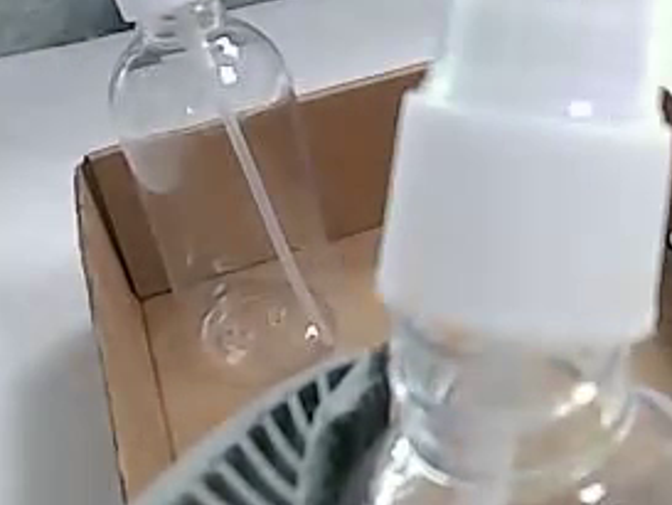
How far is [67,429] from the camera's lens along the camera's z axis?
0.348 metres

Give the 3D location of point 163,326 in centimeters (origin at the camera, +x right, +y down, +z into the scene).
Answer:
(-5.5, 2.4, 37.9)

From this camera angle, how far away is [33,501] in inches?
12.96

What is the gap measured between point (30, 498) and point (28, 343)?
0.063 metres

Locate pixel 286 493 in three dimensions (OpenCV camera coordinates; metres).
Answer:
(-0.004, 0.020, 0.097)

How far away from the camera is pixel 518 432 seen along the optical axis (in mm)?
95

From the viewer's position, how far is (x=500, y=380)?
0.305ft

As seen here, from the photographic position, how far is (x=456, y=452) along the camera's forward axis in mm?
97

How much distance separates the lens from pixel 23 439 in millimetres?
346

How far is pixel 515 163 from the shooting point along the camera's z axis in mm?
85

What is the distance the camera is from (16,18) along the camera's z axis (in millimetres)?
520

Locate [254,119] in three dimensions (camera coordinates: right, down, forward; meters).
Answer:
(-0.021, -0.035, 0.297)

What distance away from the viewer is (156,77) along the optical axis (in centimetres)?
29.2
